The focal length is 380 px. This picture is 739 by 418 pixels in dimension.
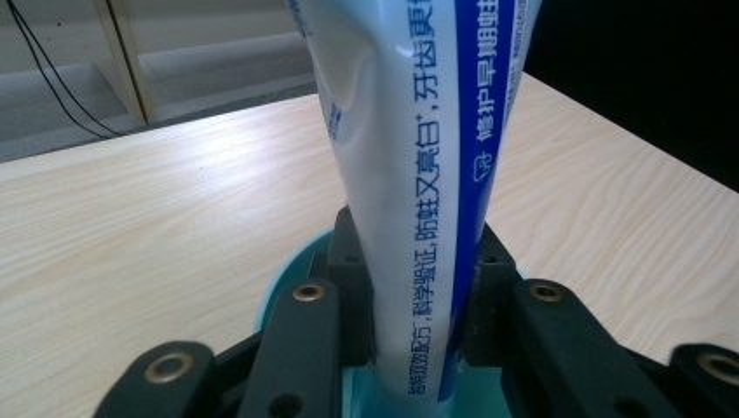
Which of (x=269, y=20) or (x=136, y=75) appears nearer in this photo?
(x=136, y=75)

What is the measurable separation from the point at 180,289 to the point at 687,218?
1.316 ft

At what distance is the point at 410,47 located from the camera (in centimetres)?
5.3

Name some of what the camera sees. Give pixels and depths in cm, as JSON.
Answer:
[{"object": "tube", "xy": [410, 175], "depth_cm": 6.3}]

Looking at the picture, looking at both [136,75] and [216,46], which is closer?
[136,75]

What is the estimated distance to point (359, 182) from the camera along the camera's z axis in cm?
6.8

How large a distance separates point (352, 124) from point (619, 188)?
1.188 feet

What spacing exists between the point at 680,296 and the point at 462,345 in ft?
0.871

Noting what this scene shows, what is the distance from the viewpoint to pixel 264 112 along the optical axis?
34.1cm

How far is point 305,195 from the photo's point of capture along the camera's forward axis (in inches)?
10.82

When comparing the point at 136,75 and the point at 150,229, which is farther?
the point at 136,75

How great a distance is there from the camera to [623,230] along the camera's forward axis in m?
0.302

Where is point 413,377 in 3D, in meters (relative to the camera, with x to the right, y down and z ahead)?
(0.010, 0.038, 0.085)

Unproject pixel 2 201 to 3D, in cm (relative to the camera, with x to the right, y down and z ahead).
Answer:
(-22.6, -0.5, 23.1)

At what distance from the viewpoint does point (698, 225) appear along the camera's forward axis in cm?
32.2

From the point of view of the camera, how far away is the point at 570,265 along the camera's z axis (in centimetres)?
26.7

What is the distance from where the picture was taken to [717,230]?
321 millimetres

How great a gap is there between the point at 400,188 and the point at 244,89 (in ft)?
5.562
